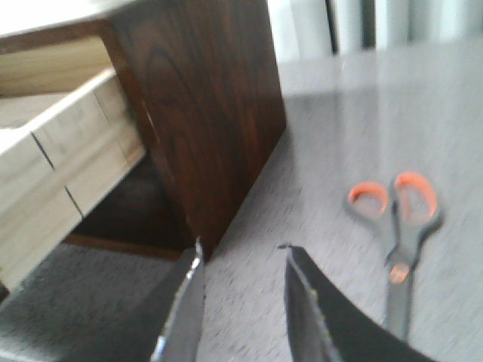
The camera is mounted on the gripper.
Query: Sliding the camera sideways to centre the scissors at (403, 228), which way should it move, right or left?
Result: Right
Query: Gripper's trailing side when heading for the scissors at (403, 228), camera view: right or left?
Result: Left
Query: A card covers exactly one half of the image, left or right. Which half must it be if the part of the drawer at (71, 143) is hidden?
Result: Left
